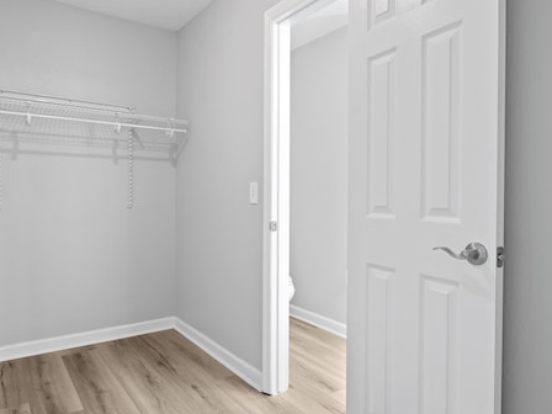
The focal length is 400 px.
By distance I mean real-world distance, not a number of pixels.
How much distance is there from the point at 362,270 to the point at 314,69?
94.0 inches

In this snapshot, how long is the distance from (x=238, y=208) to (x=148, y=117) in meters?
1.09

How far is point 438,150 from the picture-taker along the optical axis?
133 cm

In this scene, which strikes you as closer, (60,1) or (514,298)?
(514,298)

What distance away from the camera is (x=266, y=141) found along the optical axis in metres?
2.26

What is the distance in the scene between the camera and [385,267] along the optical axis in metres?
1.54

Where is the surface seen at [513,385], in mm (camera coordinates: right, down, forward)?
(724, 543, 1254)

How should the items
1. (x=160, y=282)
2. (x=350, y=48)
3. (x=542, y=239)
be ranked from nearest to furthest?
(x=542, y=239)
(x=350, y=48)
(x=160, y=282)

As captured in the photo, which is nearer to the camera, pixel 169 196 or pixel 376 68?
pixel 376 68

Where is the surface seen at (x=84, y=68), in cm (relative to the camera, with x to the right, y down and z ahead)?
(-142, -103, 292)

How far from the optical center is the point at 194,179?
308 centimetres

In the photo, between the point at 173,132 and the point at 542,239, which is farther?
the point at 173,132

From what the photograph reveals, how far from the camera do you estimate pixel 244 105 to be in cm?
247

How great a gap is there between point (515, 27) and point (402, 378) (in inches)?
48.1

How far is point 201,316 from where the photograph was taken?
299 cm

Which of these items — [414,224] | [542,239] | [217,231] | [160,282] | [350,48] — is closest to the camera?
[542,239]

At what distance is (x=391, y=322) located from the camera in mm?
1520

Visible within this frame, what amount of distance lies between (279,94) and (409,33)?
0.94m

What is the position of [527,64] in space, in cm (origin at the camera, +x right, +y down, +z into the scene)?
(75, -42, 120)

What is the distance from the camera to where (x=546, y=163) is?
1169 millimetres

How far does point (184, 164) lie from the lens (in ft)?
10.6

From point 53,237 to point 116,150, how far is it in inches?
30.6

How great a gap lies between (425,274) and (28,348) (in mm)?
2698
